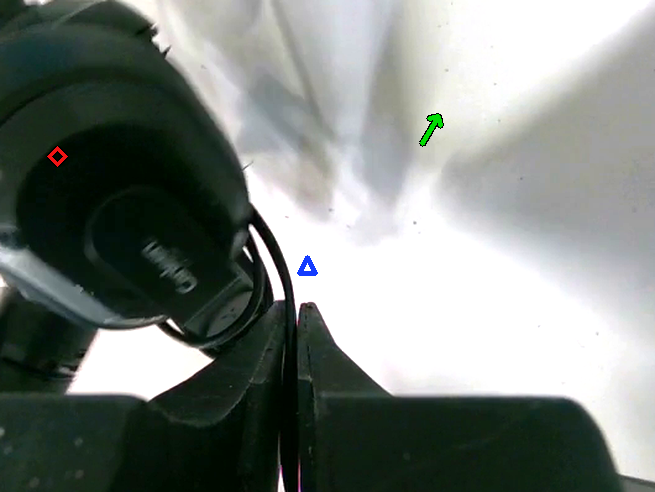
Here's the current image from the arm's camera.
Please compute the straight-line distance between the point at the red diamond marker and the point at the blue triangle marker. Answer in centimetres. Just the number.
26.1
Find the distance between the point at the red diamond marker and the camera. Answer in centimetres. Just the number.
9.4
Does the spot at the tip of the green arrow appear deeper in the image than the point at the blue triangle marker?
Nope.
